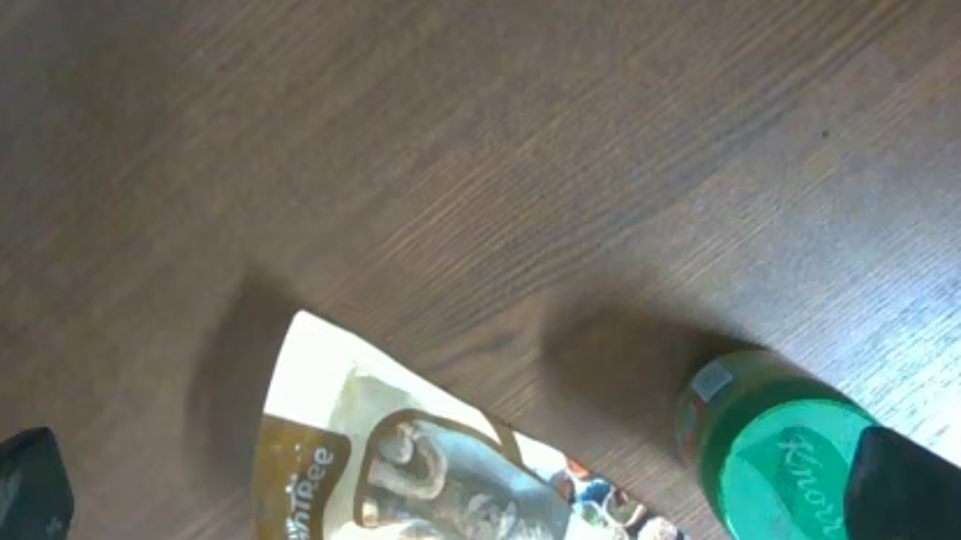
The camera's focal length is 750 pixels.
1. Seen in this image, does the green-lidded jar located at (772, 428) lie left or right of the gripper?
right
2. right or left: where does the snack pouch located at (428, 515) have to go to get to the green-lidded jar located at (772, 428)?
right
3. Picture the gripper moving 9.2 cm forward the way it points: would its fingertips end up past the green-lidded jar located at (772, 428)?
no
